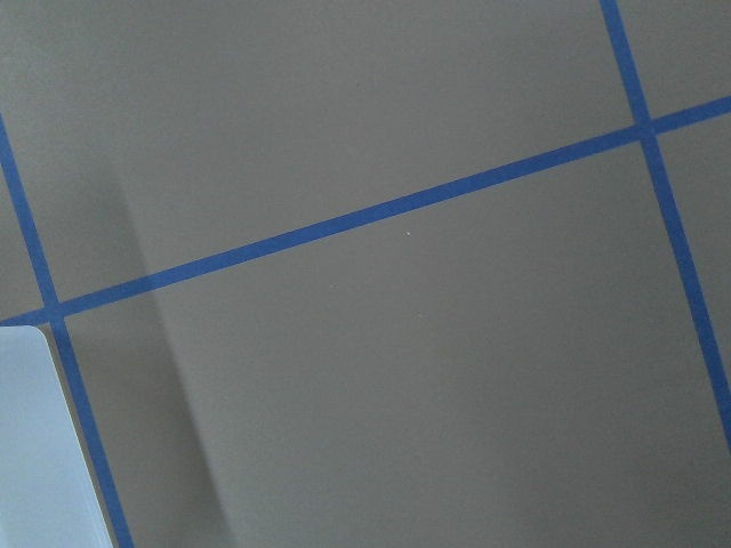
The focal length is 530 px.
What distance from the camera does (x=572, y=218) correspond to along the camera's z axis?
0.334 m

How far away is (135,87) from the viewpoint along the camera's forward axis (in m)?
0.343

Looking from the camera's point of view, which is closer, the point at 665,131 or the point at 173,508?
the point at 665,131

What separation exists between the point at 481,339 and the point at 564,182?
0.112 metres

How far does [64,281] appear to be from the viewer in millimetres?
349

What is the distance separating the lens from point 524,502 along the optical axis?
340 millimetres

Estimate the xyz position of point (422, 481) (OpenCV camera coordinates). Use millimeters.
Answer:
(36, 132, 343)

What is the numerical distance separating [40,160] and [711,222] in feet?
1.414

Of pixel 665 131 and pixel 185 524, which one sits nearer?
pixel 665 131

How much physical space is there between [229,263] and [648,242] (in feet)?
0.872

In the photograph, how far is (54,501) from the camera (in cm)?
35.4

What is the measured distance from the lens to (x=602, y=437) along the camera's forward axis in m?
0.337

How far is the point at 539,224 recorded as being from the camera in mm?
334

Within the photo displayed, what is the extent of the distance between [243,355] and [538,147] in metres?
0.230

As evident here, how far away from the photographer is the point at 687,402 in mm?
334

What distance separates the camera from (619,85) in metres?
0.330

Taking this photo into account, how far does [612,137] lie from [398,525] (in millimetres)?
282

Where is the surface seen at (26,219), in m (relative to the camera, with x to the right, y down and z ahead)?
(-0.224, -0.038, 0.349)

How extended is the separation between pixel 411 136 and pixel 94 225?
0.214 m

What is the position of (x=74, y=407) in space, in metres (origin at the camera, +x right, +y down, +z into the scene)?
(-0.193, 0.086, 0.352)
